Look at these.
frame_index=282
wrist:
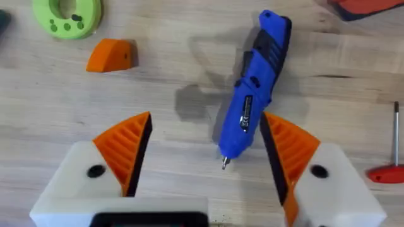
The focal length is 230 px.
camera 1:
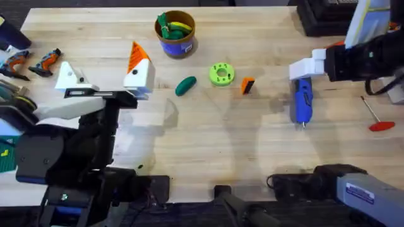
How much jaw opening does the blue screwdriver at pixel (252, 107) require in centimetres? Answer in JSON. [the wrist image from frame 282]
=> {"answer_cm": 5}
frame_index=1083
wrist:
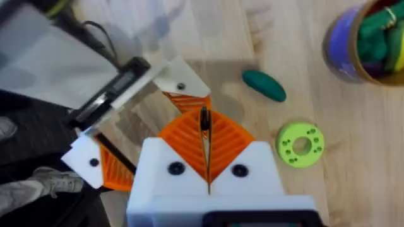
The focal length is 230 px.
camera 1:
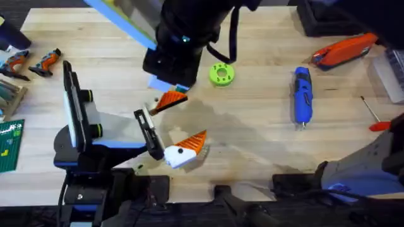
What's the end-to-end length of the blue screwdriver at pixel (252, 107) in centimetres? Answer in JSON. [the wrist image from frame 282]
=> {"answer_cm": 20}
